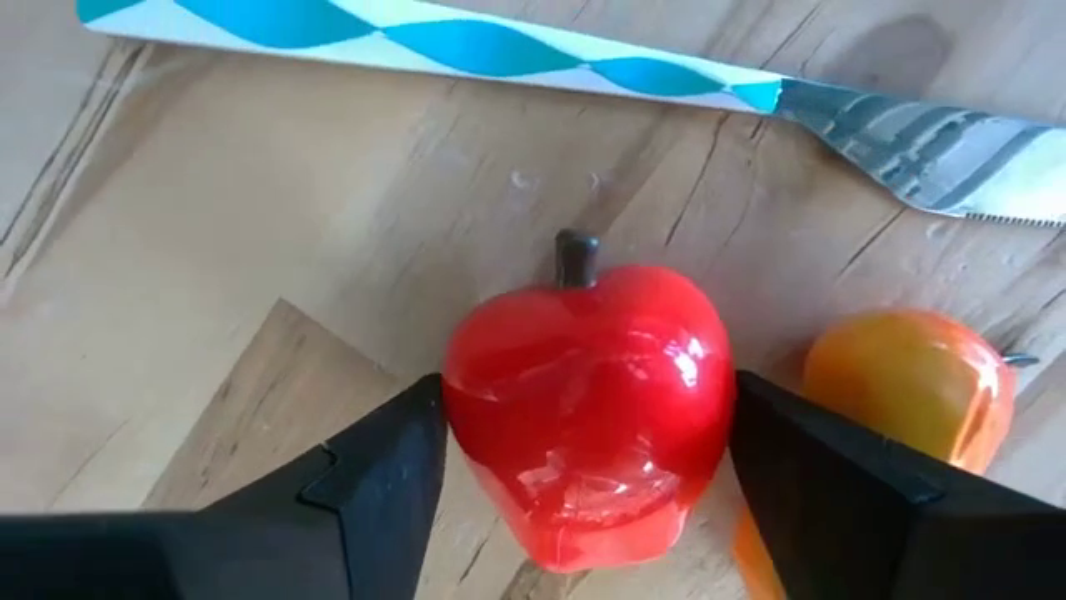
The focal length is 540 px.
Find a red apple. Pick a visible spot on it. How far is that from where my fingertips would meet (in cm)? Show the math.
Where the fingertips would meet: at (595, 391), depth ≈ 10.9 cm
Red apple: at (592, 409), depth ≈ 8.5 cm
Forward = object depth - fingertip depth = 8.5 - 10.9 = -2.4 cm
Right of the fingertips ≈ -0.3 cm
Down from the fingertips ≈ -0.1 cm
Total distance = √(forward² + right² + down²) = √((-2.4)² + (-0.3)² + (-0.1)²) = 2.4 cm
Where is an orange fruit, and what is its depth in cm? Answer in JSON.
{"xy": [908, 384], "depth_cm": 7.6}
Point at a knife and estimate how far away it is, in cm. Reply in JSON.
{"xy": [667, 75], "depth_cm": 8.8}
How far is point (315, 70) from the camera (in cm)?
8.9
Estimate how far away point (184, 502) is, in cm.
10.9
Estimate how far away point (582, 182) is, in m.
0.093
